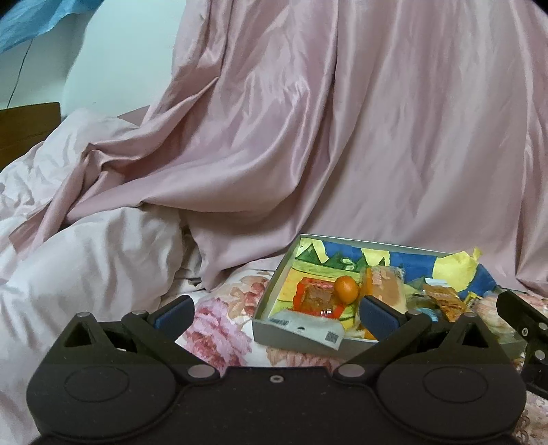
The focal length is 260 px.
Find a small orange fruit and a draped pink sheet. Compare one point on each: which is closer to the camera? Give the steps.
Small orange fruit: at (347, 289), depth ≈ 29.5 cm
Draped pink sheet: at (343, 137), depth ≈ 40.0 cm
Depths: 29.5 < 40.0
Answer: small orange fruit
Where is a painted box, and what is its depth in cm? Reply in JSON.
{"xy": [277, 288], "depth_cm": 34.1}
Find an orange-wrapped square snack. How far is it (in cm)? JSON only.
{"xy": [317, 297], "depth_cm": 29.0}
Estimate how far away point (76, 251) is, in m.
0.219
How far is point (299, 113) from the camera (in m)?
0.394
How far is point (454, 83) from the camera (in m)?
0.343
